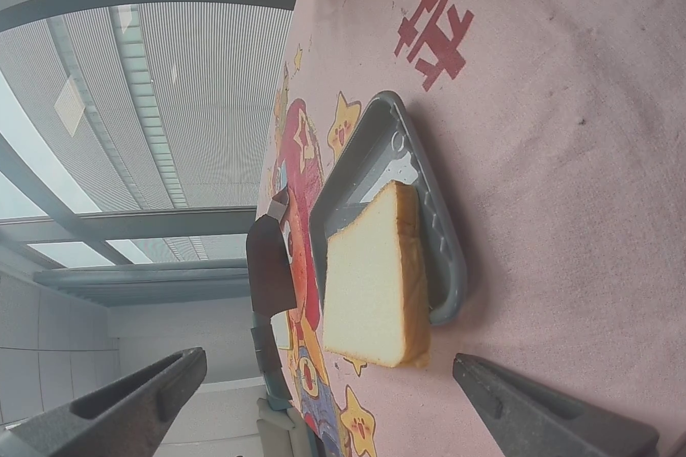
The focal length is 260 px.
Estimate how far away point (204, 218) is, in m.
1.66
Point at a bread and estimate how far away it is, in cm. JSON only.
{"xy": [377, 314], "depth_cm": 10.5}
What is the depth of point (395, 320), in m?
0.09
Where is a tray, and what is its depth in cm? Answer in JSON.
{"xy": [384, 151], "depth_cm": 13.1}
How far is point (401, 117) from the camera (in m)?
0.10
